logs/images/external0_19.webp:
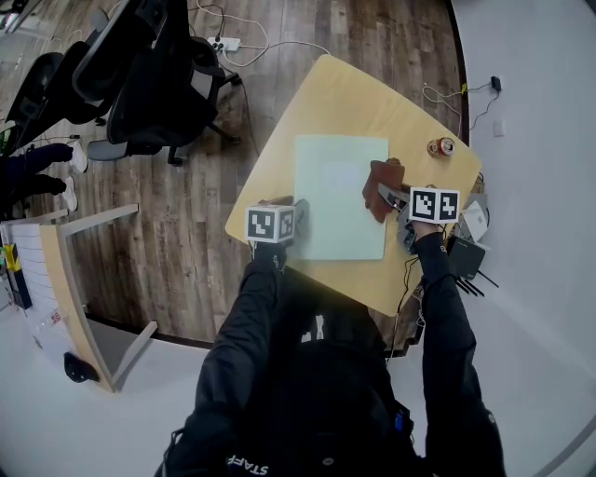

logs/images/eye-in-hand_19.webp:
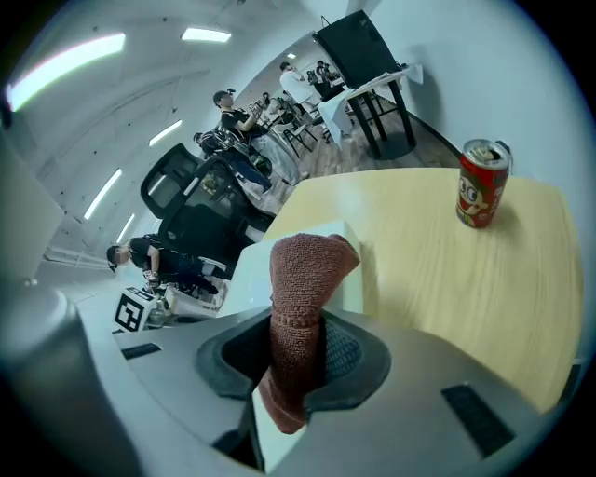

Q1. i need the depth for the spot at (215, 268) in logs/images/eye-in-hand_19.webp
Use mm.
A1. ~833 millimetres.

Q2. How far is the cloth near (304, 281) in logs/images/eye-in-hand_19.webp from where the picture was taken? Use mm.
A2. ~77 millimetres.

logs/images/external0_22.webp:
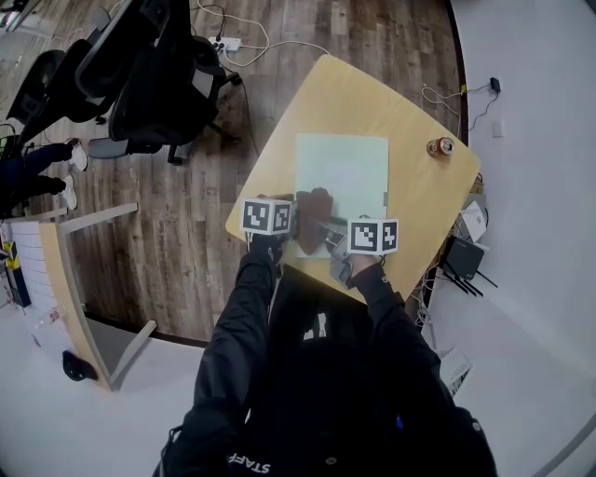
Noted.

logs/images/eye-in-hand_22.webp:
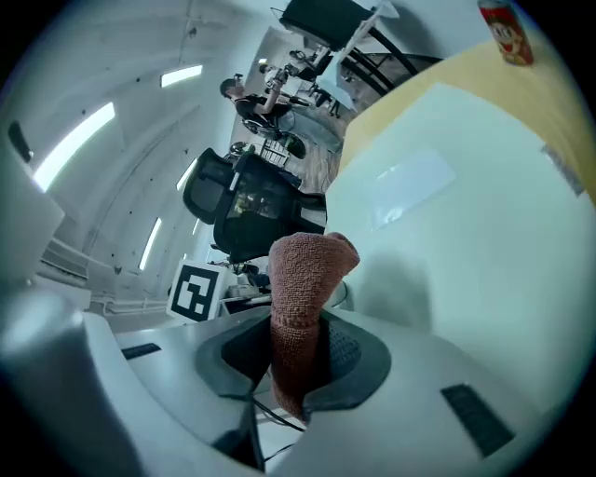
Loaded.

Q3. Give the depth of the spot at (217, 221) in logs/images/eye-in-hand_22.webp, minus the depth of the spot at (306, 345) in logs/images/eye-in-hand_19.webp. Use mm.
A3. 433 millimetres.

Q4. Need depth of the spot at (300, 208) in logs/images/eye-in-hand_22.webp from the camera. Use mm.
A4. ~735 millimetres.

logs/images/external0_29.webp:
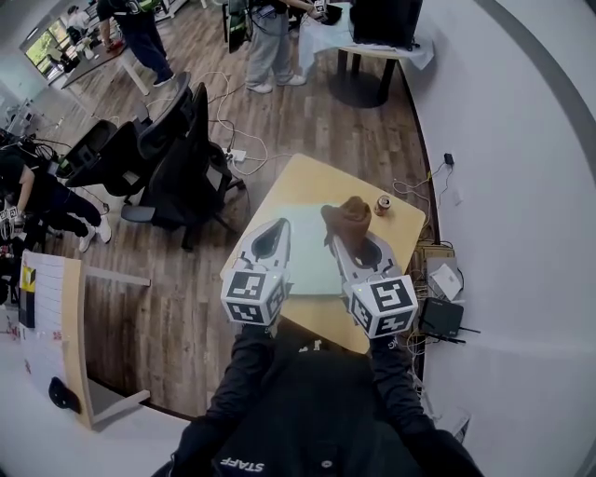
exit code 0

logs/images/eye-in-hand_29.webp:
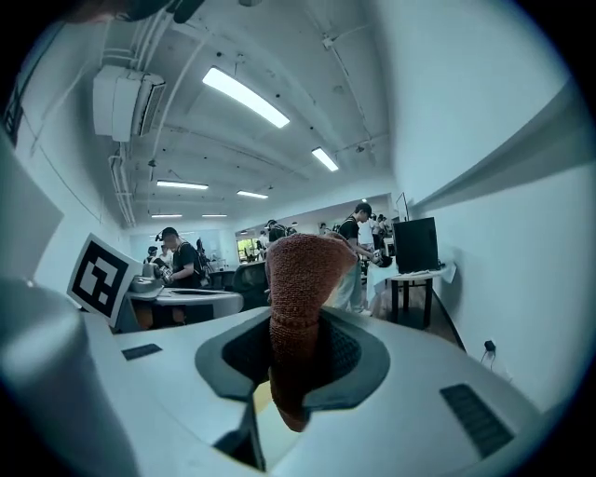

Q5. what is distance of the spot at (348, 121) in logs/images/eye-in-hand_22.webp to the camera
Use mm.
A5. ~1677 millimetres.

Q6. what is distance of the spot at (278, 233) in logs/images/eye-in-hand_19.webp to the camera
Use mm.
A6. ~362 millimetres.

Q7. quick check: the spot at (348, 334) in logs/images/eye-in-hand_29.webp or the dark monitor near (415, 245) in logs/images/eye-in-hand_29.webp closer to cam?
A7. The spot at (348, 334) in logs/images/eye-in-hand_29.webp.

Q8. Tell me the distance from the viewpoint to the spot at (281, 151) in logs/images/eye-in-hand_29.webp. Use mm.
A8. ~3342 millimetres.

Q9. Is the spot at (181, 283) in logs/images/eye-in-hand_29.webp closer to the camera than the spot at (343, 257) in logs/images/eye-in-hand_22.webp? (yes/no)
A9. No.

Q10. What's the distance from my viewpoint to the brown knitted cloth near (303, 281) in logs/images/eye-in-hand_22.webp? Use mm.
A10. ~77 millimetres.

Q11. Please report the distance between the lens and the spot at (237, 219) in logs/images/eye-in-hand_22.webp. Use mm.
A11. ~557 millimetres.

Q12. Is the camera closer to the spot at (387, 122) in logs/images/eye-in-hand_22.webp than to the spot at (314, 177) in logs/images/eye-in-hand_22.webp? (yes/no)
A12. Yes.

